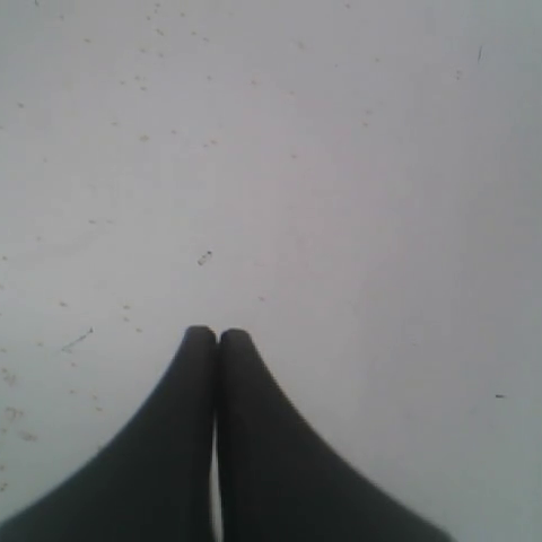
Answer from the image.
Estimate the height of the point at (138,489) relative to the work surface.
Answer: 17.7cm
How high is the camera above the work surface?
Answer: 24.8cm
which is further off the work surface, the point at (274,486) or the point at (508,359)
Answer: the point at (274,486)
